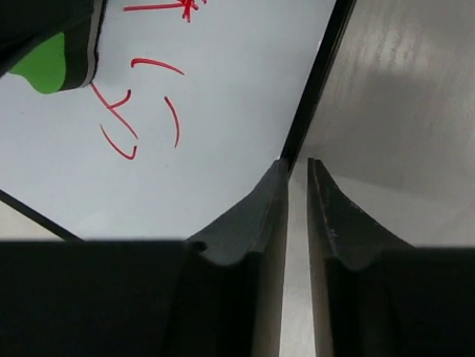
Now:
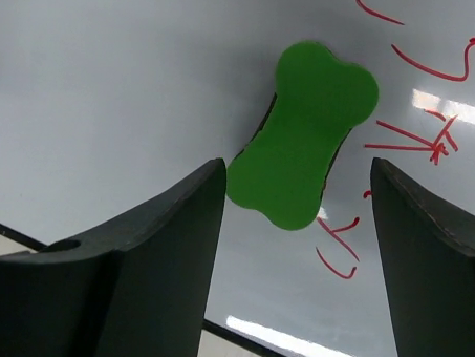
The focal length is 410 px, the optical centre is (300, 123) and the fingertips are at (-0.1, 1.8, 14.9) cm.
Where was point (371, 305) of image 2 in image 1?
[156, 188]
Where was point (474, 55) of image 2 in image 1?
out of view
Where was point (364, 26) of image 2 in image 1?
out of view
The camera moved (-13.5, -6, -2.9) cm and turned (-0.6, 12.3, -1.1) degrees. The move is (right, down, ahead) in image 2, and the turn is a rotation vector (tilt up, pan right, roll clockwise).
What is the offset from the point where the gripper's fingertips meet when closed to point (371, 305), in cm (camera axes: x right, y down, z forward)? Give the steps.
In image 1: (156, 188)
Lens distortion: small
Corrected for the turn = (156, 188) rotated by (0.6, -12.3, 1.1) degrees = (46, 186)
Parallax in x = 46 - 371 = -325 px
Pixels from centre = 46 - 300 = -254 px
Depth = (focal length × move right - pixels from centre × move ahead) / parallax = (410 × (-13.5) - (-254) × (-2.9)) / (-325) = (-5535 - 736.6) / (-325) = -6271.6 / (-325) = 19.3 cm
Right of the camera = (x - centre x) × depth / focal length = (371 - 300) × 19.3 / 410 = 3.3 cm
Down from the camera = (y - centre y) × depth / focal length = (305 - 123) × 19.3 / 410 = 8.6 cm
Offset = (right, down, depth) - fingertips = (3.3, 8.6, 19.3) - (-0.1, 1.8, 14.9) = (3.4, 6.8, 4.4) cm
Between the fingers? no
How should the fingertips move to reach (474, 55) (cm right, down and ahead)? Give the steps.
In image 1: out of view, so can't triangulate
Depth by eye ≈ 16.6 cm
Right of the camera = (x - centre x) × depth / focal length = (474 - 300) × 16.6 / 410 = 7.0 cm
Down from the camera = (y - centre y) × depth / focal length = (55 - 123) × 16.6 / 410 = -2.8 cm
Offset = (right, down, depth) - fingertips = (7.0, -2.8, 16.6) - (-0.1, 1.8, 14.9) = (7.1, -4.6, 1.7) cm
Between the fingers? no
